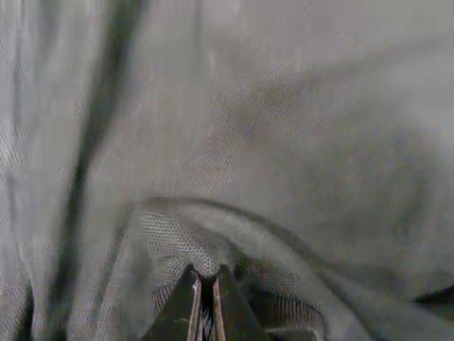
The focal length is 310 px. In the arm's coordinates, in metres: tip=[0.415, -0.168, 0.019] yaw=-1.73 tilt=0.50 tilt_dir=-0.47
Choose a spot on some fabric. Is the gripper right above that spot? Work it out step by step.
Fabric: pixel (263, 136)
Spot straight below the gripper: (201, 266)
Gap right in the picture ≈ 0.026 m
Gap up in the picture ≈ 0.048 m
Picture right, in the arm's axes = (cos(yaw), sin(yaw)) = (cos(-1.73), sin(-1.73)) = (-0.159, -0.987)
Picture up, in the arm's axes = (-sin(yaw), cos(yaw)) = (0.987, -0.159)
Move = gap right · picture right + gap up · picture up = 0.026 · (-0.159, -0.987) + 0.048 · (0.987, -0.159) = (0.043, -0.033) m
Target = tip + move = (0.415, -0.168) + (0.043, -0.033) = (0.458, -0.201) m
Length of the move = √(0.043² + (-0.033)²) = 0.054 m
Lined up (within 0.02 m)? 0.054 ≥ 0.02, so no
